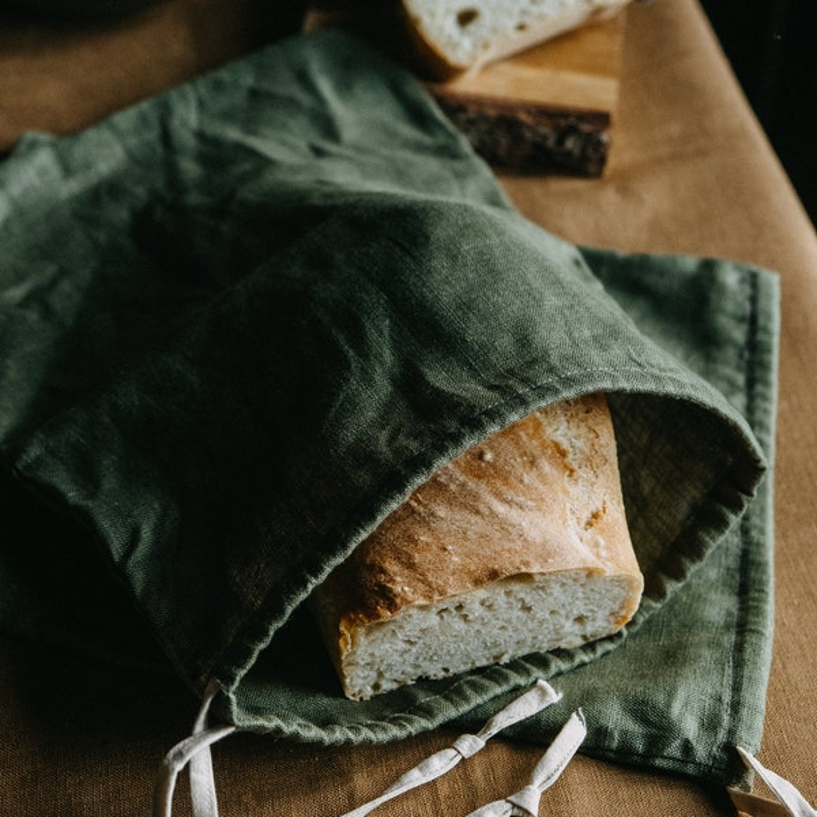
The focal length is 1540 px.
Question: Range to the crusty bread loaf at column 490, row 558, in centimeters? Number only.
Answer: 58.6

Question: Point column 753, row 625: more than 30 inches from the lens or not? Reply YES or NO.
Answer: NO.

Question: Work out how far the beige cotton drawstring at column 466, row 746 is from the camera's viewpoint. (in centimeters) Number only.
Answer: 60.1

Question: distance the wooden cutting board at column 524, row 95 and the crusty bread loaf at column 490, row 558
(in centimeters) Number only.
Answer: 35.2

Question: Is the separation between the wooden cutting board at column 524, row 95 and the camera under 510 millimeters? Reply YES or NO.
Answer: NO.

